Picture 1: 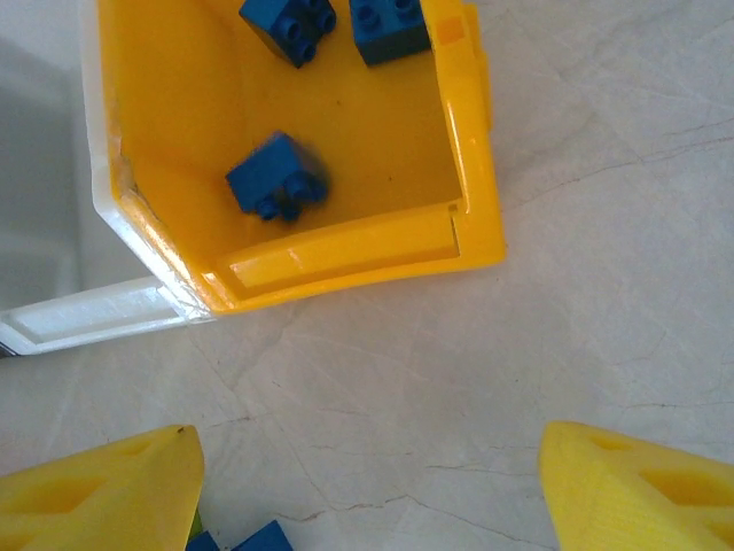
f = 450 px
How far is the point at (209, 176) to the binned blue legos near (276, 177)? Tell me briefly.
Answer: About 3.0cm apart.
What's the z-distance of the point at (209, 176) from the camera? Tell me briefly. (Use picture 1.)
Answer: Looks like 18.7cm.
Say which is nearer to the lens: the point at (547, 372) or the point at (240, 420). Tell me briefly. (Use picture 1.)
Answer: The point at (547, 372) is closer.
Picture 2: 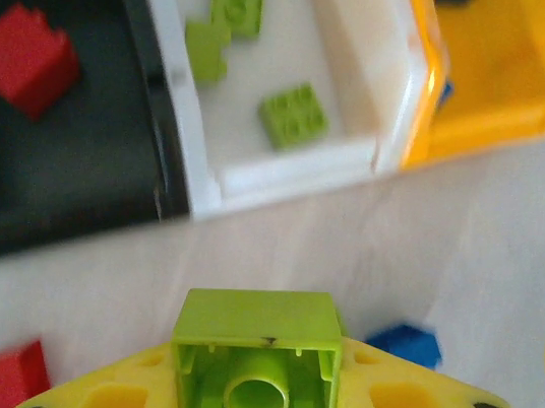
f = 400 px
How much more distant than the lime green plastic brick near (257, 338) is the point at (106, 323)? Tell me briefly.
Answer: The gap is 14.6cm.
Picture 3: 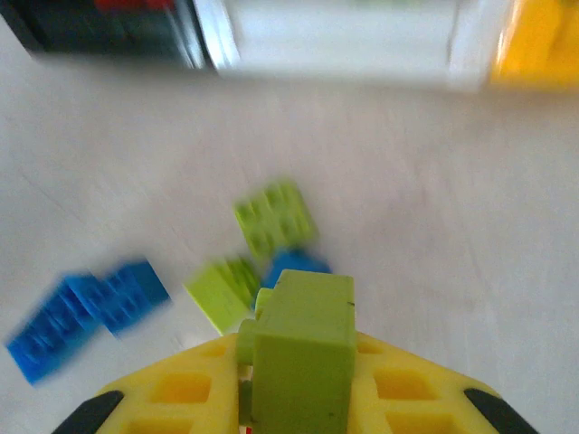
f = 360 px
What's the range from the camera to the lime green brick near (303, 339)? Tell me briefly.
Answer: 6.7cm or so.
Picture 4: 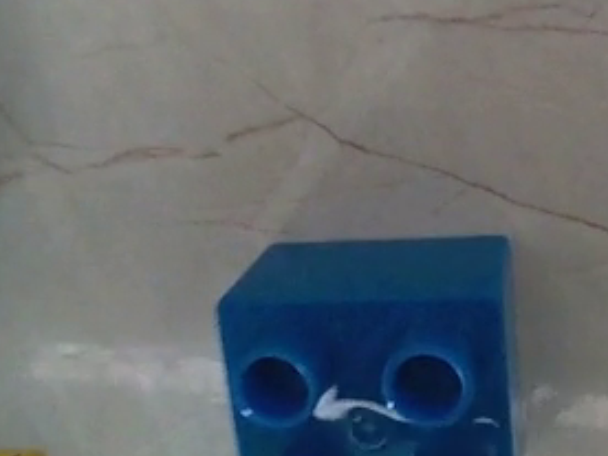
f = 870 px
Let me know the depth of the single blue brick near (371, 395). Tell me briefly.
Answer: Looks like 9.6cm.
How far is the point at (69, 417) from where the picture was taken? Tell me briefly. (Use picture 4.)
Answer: Somewhere near 13.1cm.
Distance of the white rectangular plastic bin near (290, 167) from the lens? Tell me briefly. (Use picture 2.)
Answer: Looks like 21.0cm.
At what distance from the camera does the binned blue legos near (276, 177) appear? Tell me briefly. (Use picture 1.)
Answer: Close to 18.0cm.
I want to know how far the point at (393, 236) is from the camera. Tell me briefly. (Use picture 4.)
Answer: Depth: 10.9cm.
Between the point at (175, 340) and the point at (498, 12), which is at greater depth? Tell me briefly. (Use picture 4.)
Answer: The point at (175, 340) sits farther back.
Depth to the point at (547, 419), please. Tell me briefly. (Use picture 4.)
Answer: 11.2cm or so.
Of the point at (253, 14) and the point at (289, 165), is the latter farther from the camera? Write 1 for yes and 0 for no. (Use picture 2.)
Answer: 0
